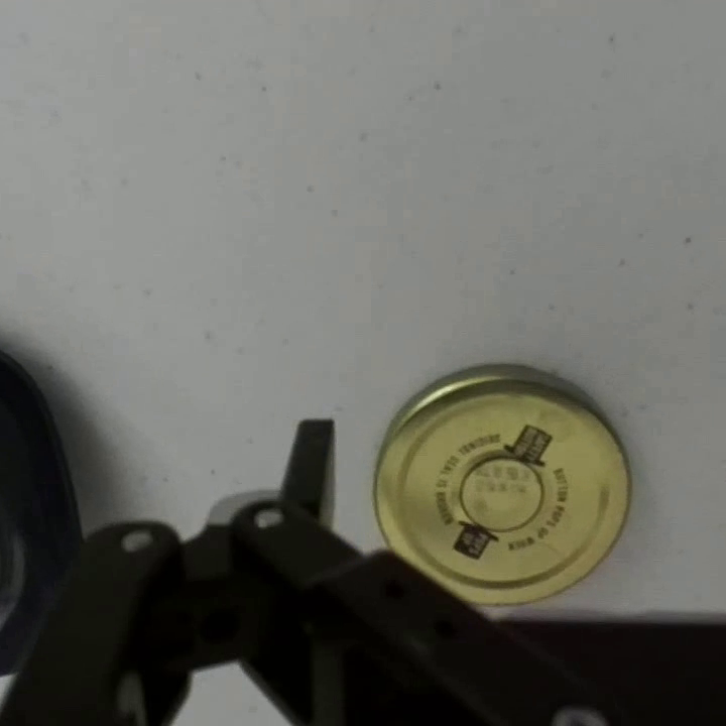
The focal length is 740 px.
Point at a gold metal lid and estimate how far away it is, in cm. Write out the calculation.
Position in the image: (504, 482)
Opposite edges: (400, 412), (606, 552)
Size in pixels = √((606 − 400)² + (552 − 412)²) = 249 px
Actual size ≈ 6.4 cm
Distance = focal length × actual size / size in pixels = 740 × 6.4 / 249 = 19.0 cm
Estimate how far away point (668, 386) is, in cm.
18.7
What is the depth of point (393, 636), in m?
0.08
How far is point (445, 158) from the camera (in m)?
0.17
